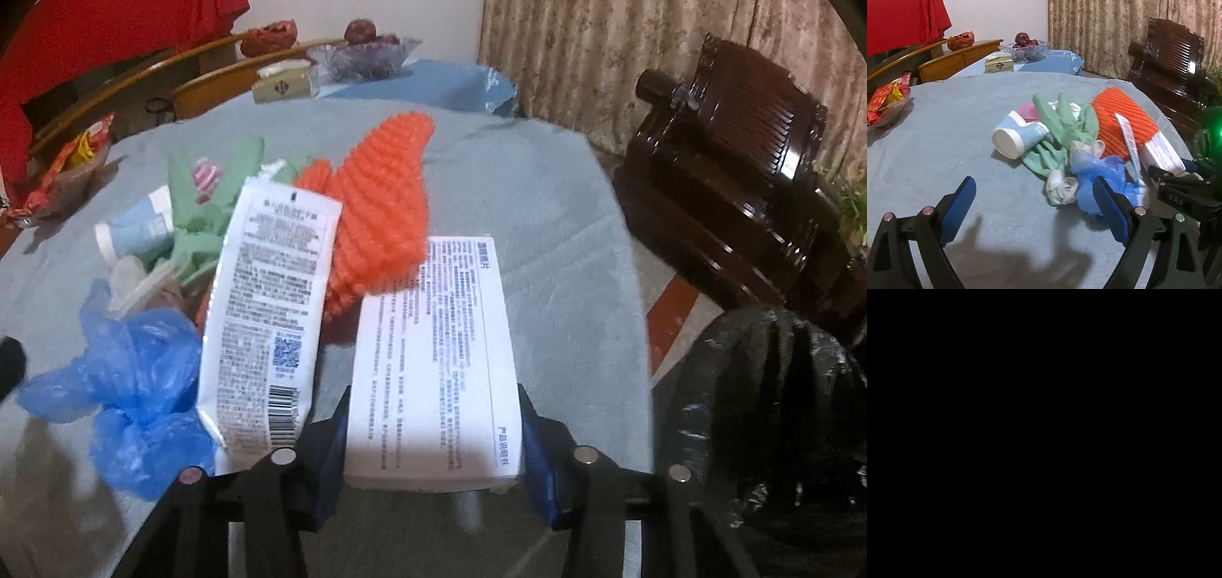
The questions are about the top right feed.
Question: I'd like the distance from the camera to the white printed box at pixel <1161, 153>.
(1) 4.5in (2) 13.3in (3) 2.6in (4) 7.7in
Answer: (4) 7.7in

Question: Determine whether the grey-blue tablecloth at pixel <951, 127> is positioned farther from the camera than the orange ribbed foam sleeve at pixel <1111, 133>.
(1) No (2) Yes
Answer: (2) Yes

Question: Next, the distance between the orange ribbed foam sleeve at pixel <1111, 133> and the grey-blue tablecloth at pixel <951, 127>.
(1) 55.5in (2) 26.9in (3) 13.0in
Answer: (3) 13.0in

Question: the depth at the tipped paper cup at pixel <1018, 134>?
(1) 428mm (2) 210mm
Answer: (2) 210mm

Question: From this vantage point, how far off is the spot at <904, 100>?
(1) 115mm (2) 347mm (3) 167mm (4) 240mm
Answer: (2) 347mm

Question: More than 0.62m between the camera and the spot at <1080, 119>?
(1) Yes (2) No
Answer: (2) No

